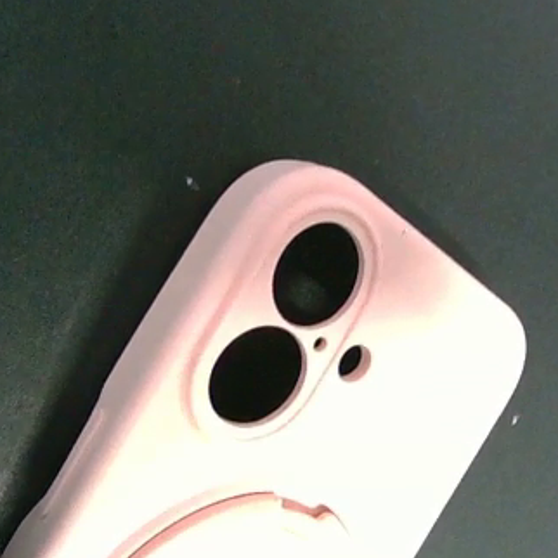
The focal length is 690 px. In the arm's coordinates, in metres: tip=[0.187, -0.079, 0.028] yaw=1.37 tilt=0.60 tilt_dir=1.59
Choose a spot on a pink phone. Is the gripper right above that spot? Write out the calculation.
Pink phone: pixel (312, 382)
Going straight down, the gripper lands at: (242, 461)
Error right in the picture ≈ 0.013 m
Error up in the picture ≈ 0.010 m
Picture right, in the arm's axes = (cos(yaw), sin(yaw)) = (cos(1.37), sin(1.37)) = (0.199, 0.980)
Picture up, in the arm's axes = (-sin(yaw), cos(yaw)) = (-0.980, 0.199)
Move = error right × picture right + error up × picture up = 0.013 × (0.199, 0.980) + 0.010 × (-0.980, 0.199) = (-0.007, 0.015) m
New position = tip + move = (0.187, -0.079) + (-0.007, 0.015) = (0.180, -0.064) m
Length of the move = √((-0.007)² + 0.015²) = 0.017 m
Lined up (within 0.02 m)? 0.017 < 0.02, so yes
